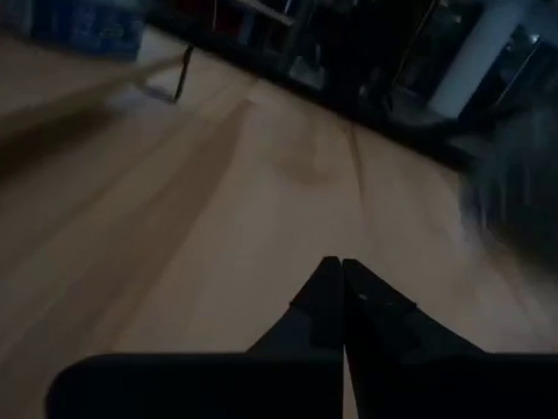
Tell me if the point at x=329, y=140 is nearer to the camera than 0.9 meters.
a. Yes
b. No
a.
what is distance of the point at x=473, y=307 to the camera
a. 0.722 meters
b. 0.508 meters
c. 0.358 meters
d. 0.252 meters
d.
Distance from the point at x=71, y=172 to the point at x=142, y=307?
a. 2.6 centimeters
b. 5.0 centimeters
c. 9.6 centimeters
c.
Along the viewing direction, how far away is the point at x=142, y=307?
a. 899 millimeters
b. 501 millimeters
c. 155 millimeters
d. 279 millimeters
c.
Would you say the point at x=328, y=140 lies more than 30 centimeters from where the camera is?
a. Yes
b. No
a.
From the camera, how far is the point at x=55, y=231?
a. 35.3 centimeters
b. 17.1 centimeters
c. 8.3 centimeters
b.
